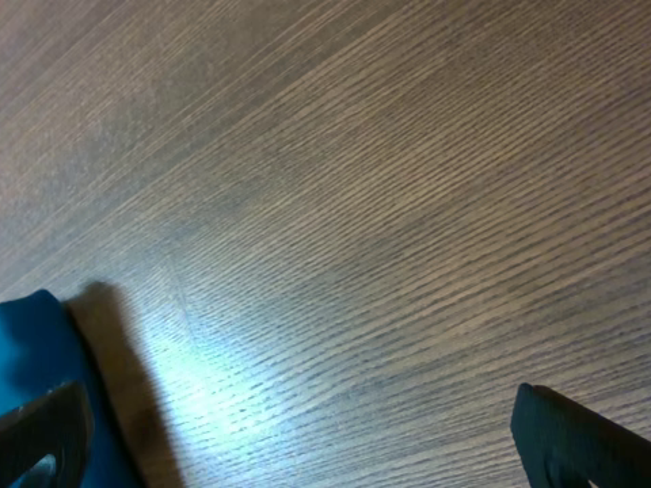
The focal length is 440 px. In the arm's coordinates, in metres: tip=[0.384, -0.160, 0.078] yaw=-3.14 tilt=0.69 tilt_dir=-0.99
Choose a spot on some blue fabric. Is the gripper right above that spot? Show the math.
Blue fabric: pixel (15, 354)
Spot straight below the gripper: (403, 357)
Gap right in the image ≈ -0.185 m
Gap up in the image ≈ -0.006 m
Image right, in the arm's axes = (cos(yaw), sin(yaw)) = (cos(-3.14), sin(-3.14)) = (-1.000, -0.002)
Image up, in the arm's axes = (-sin(yaw), cos(yaw)) = (0.002, -1.000)
Move = gap right * image right + gap up * image up = -0.185 * (-1.000, -0.002) + (-0.006) * (0.002, -1.000) = (0.185, 0.006) m
Target = tip + move = (0.384, -0.160) + (0.185, 0.006) = (0.569, -0.154) m
Distance to move = sqrt(0.185^2 + 0.006^2) = 0.185 m
Lined up (within 0.02 m)? 0.185 >= 0.02, so no
